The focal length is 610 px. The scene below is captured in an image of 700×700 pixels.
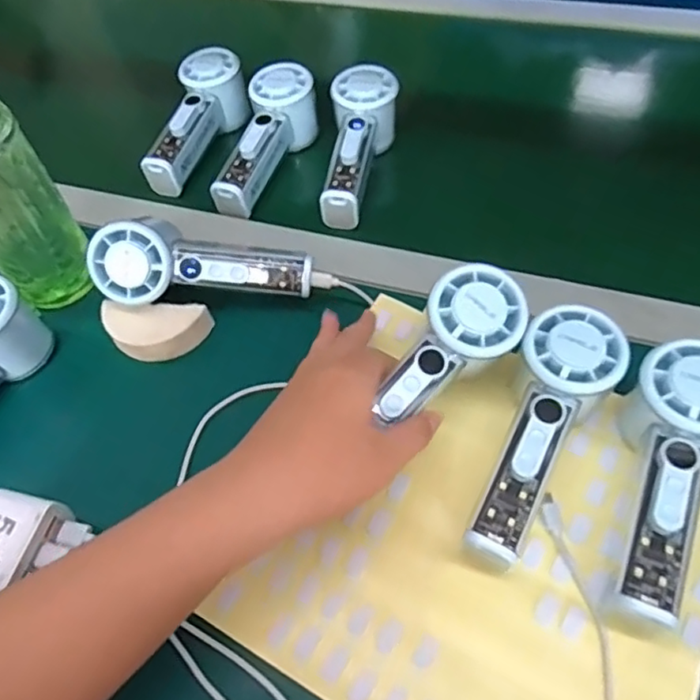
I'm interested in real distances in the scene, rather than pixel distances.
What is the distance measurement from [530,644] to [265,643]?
138mm

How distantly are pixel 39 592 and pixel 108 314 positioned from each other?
0.22 m

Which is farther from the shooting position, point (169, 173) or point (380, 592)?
point (169, 173)

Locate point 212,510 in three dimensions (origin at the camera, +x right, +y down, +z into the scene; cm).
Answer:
(-6.1, 7.2, 27.0)

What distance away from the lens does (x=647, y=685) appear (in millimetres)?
299

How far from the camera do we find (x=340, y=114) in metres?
0.53

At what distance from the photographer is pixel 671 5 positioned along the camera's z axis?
68.3cm

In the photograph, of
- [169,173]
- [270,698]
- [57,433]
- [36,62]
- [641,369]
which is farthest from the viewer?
[36,62]

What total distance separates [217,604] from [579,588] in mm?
198

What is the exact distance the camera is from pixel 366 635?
0.32 metres

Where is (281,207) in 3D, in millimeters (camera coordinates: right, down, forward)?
(-63, -131, 558)

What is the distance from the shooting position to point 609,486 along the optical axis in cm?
35.1

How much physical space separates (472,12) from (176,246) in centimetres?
52.5

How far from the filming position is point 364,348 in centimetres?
36.0

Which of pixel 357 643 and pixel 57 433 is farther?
pixel 57 433

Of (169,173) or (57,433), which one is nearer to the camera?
(57,433)

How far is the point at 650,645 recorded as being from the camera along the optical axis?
0.31 m

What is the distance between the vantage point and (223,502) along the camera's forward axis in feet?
0.89

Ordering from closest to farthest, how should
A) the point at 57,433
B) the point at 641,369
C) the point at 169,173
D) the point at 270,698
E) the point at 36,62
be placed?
the point at 270,698 → the point at 641,369 → the point at 57,433 → the point at 169,173 → the point at 36,62

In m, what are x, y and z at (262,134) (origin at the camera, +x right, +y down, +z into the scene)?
(-0.076, -0.187, 0.527)

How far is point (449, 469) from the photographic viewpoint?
0.37 meters

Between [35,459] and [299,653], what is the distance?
9.82 inches

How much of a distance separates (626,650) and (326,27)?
102.0cm
